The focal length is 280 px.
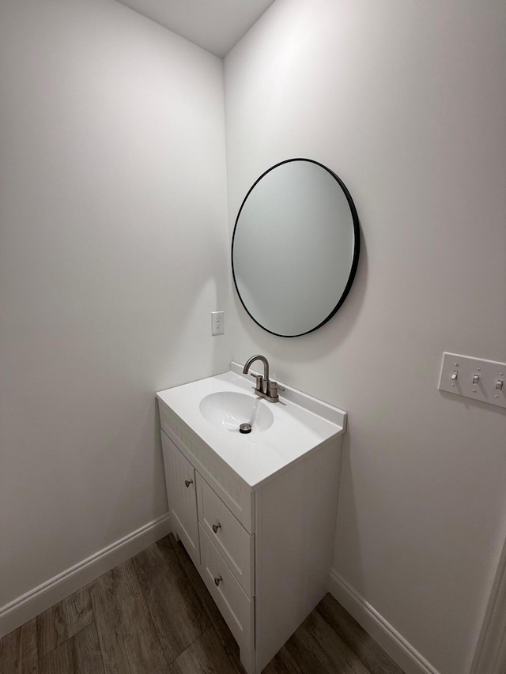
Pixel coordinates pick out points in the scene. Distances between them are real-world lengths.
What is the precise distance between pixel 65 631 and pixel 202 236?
1.77 meters

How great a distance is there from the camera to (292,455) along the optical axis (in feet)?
3.03

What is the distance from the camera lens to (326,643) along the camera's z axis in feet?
3.59

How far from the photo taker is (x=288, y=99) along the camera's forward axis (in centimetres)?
110

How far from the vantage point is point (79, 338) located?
1144 millimetres

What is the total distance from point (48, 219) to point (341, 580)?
185cm

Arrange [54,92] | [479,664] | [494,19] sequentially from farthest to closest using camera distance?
[54,92] > [479,664] > [494,19]

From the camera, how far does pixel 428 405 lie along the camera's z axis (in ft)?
2.78

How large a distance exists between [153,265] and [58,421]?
756 millimetres

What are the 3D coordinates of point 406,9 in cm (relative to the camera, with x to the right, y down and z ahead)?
(41, -87, 76)

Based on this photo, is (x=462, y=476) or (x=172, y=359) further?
(x=172, y=359)

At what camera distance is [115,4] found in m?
1.06

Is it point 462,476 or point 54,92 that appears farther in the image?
point 54,92

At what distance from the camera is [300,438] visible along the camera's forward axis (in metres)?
1.02

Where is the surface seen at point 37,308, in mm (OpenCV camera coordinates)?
(-788, -104, 1038)

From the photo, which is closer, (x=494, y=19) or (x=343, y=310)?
(x=494, y=19)

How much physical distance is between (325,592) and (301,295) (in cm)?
132

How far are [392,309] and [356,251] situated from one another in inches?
8.8

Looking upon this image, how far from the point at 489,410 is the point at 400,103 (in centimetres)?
87

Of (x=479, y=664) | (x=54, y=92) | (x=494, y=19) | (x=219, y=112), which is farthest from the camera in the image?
(x=219, y=112)

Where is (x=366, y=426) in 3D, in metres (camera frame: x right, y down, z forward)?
(0.41, 0.32, 1.02)

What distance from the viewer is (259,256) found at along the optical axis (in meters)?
1.31

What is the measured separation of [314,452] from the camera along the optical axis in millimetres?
985
